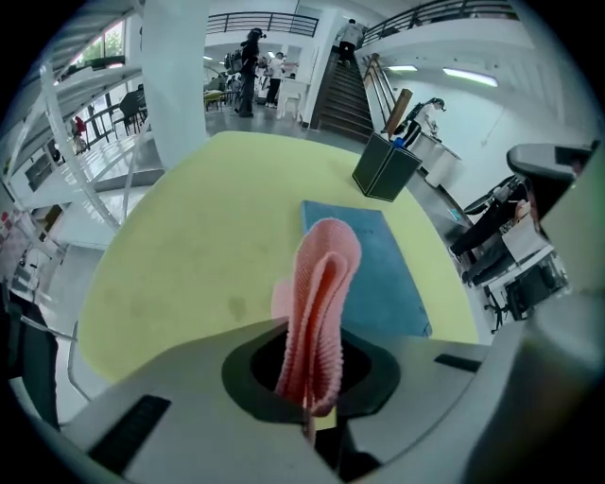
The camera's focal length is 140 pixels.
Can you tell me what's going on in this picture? A gripper holds a piece of pink fabric above a yellow-green table with a flat blue item and a dark box on it, in a large room with people and a staircase in the background.
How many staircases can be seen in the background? One
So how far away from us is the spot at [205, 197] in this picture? 0.190 m.
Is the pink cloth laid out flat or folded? The pink cloth is folded over.
